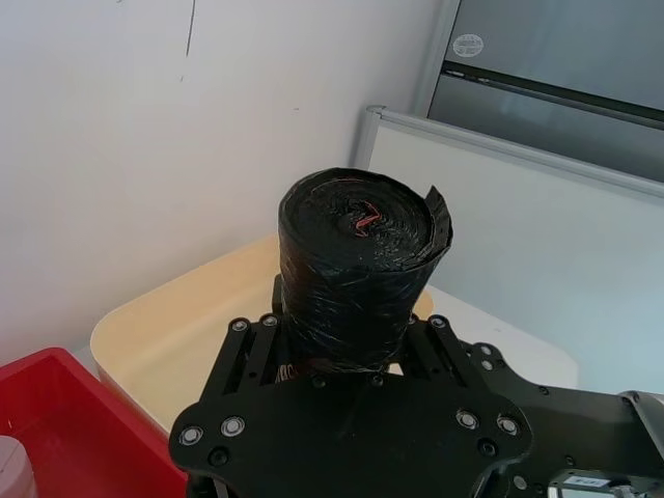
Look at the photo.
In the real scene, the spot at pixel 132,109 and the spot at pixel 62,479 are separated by 32.8 centimeters, point to point.
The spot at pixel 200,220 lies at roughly 52.9 centimeters from the camera.
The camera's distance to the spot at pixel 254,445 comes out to 9.8 centimeters.
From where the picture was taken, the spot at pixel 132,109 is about 38.9 centimeters away.
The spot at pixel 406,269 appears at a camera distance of 11.3 centimeters.
